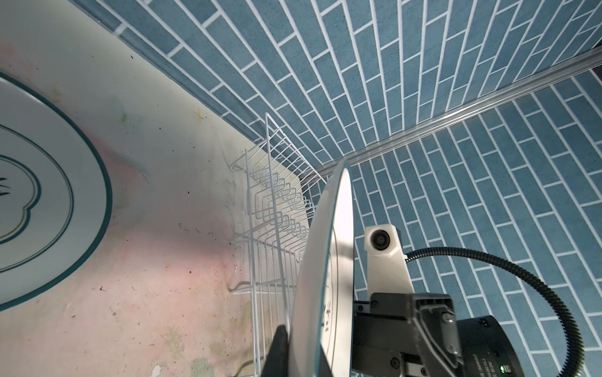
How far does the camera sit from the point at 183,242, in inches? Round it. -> about 12 in
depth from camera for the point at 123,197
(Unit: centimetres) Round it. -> about 25 cm
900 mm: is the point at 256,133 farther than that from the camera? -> no
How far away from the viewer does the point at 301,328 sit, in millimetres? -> about 66 mm
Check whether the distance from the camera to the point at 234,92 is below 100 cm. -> yes
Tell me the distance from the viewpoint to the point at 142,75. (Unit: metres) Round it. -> about 0.34 m
